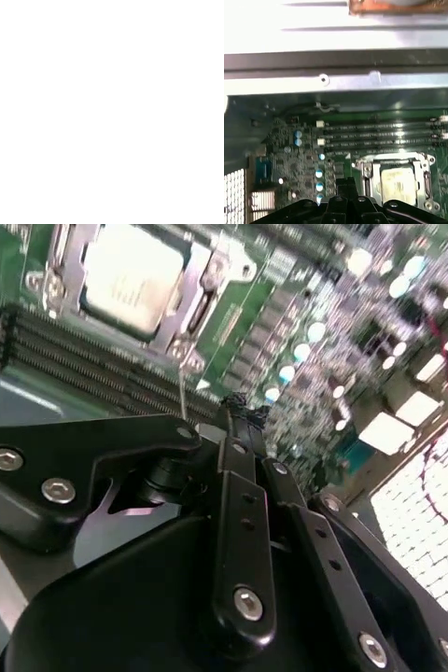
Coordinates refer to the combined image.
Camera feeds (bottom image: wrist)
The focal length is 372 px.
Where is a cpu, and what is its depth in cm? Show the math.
Pixel: (128, 278)
Edges: (87, 260), (170, 297)
Span in the image = √((170 - 87)² + (297 - 260)²) = 91 px
Actual span ≈ 4.3 cm
Distance = focal length · actual span / span in the image = 372 · 4.3 / 91 = 17.6 cm
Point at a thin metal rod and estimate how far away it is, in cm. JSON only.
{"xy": [182, 382], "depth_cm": 21.7}
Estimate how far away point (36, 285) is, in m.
0.192
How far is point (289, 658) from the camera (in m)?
0.064
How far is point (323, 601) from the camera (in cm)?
7.2
